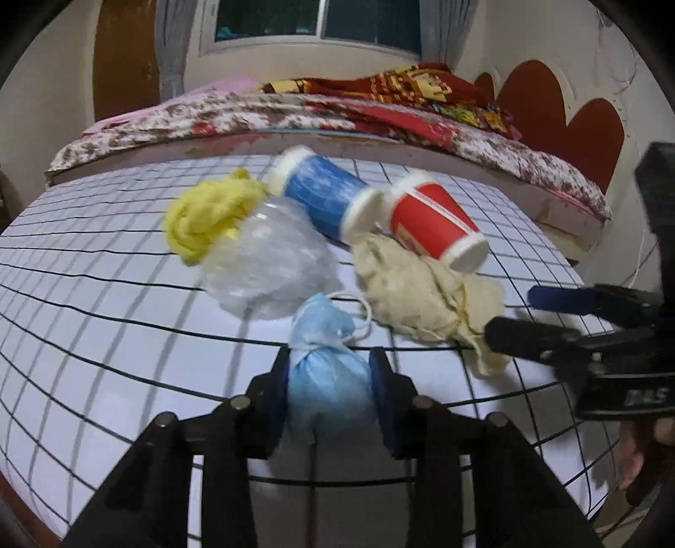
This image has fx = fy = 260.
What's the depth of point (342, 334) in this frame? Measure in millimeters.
Point (342, 334) sits about 115 mm away.
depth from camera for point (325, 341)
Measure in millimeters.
105 mm or so.
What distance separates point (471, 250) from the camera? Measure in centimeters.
I'd estimate 15.7 cm.
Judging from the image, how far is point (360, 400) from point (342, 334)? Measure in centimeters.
Just about 3.2 cm.
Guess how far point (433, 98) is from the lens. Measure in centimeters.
Approximately 96.4 cm.
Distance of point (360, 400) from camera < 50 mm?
Nope
